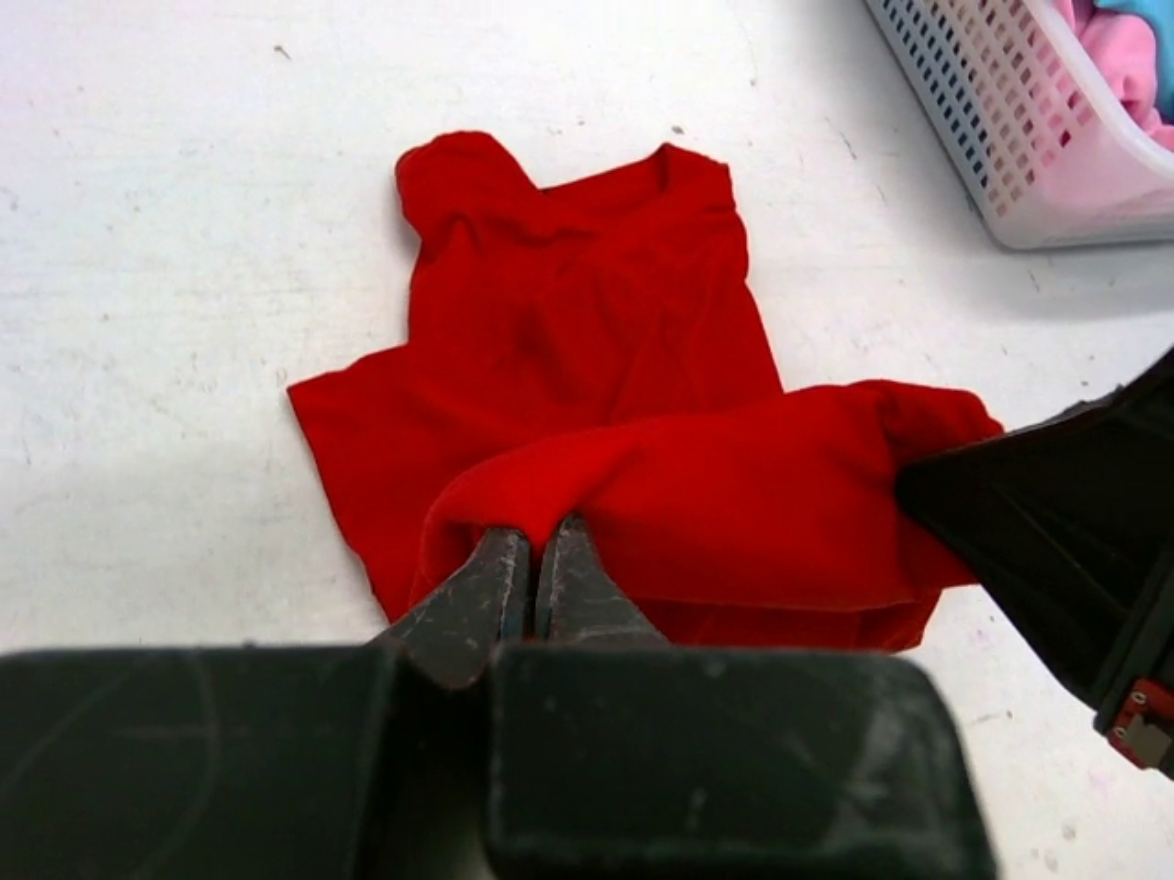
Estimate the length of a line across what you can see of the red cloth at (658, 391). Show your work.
Actual size ≈ 22.6 cm
Endpoints: (347, 368), (991, 417)
Size in the image = √((991 − 347)² + (417 − 368)²) = 646 px
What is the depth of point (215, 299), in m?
0.291
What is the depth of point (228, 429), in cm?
27.2
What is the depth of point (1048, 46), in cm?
34.7
